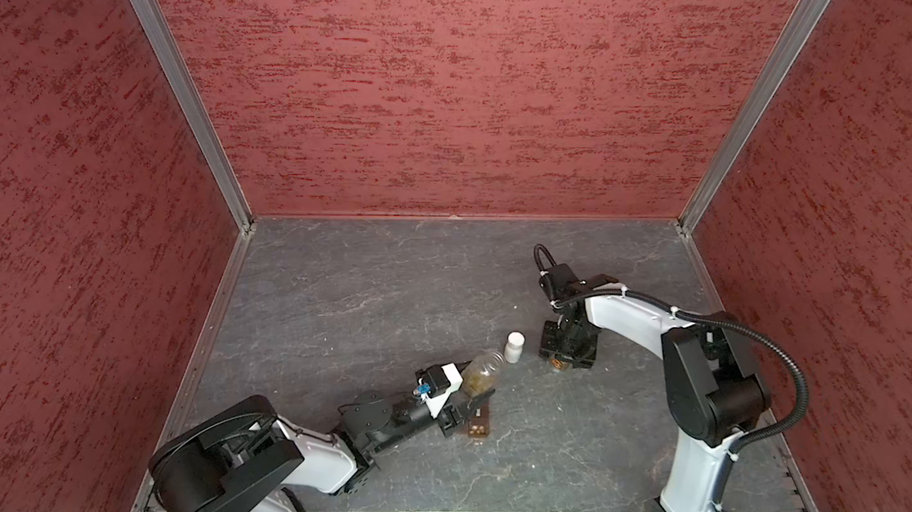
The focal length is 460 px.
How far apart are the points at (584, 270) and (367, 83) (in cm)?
66.6
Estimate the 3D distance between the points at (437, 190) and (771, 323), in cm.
80.4
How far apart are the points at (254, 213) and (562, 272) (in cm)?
87.4
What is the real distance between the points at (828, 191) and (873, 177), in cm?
8.3
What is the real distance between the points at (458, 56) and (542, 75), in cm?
17.7
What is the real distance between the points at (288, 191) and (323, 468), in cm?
80.6
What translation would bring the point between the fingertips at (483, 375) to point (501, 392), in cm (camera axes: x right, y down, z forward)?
5.0, 7.8, 17.7
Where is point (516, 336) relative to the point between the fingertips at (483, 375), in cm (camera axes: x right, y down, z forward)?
8.1, -3.5, 18.1
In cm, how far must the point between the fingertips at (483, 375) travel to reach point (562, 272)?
23.1
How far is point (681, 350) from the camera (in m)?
0.52
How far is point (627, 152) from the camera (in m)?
1.10
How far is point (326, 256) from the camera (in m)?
1.17
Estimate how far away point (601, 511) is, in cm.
80.3
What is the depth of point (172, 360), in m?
0.97
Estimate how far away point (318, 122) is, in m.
1.05
